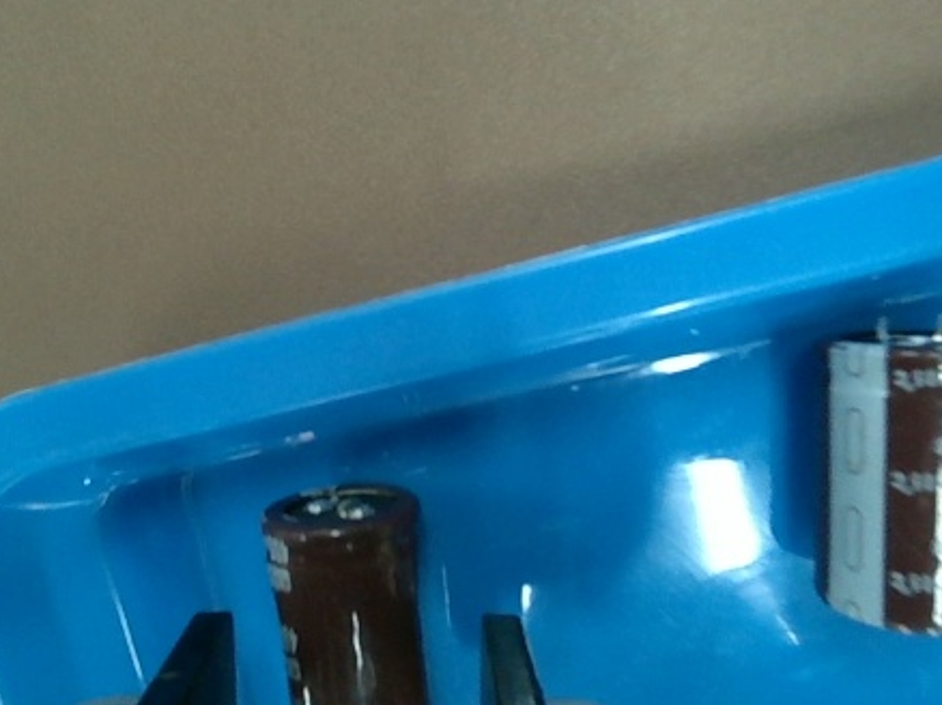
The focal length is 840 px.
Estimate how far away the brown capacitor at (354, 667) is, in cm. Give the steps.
Physical span ≈ 2.4 cm
Edges: (287, 673), (424, 662)
Span in pixels = √((424 − 287)² + (673 − 662)²) = 137 px
Distance from the camera = focal length × physical span ÷ span in pixels = 840 × 2.4 ÷ 137 = 14.7 cm
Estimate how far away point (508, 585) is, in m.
0.168
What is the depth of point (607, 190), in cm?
15.8
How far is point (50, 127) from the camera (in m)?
0.172
